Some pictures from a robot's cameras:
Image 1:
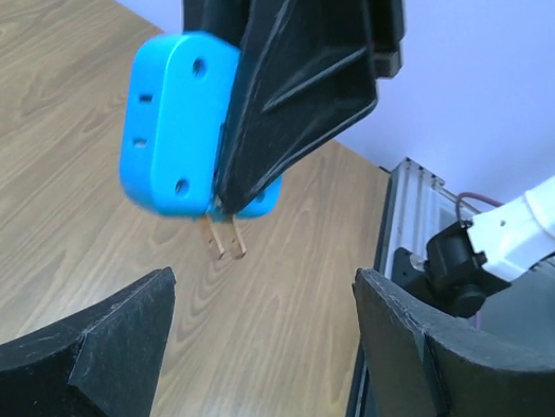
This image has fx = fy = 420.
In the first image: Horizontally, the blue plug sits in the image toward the left.
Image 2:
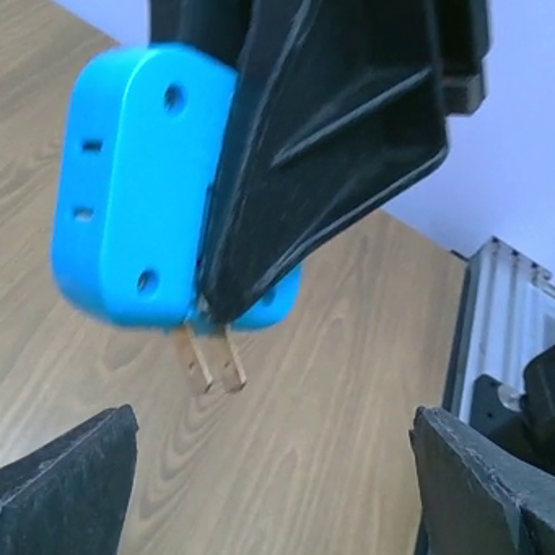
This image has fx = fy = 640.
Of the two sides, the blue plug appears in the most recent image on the left.
